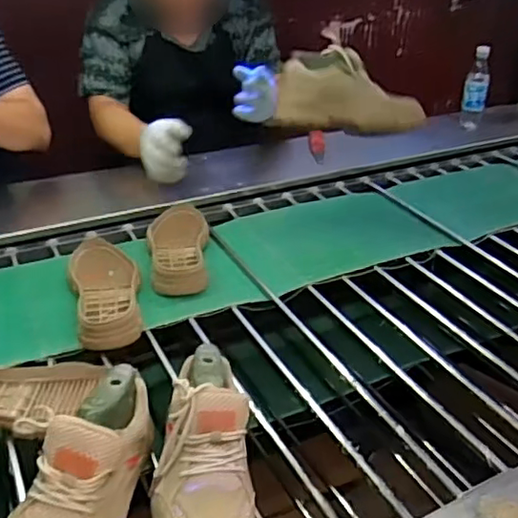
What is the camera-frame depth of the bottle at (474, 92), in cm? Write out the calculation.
Edges: (484, 44), (467, 129)
True size across the line of sight ≈ 23.2 cm
Size in pixels = √((484 - 467)² + (129 - 44)²) = 87 px
Focal length ≈ 610 px
Depth = focal length · true size / size in pixels = 610 · 23.2 / 87 = 162.7 cm
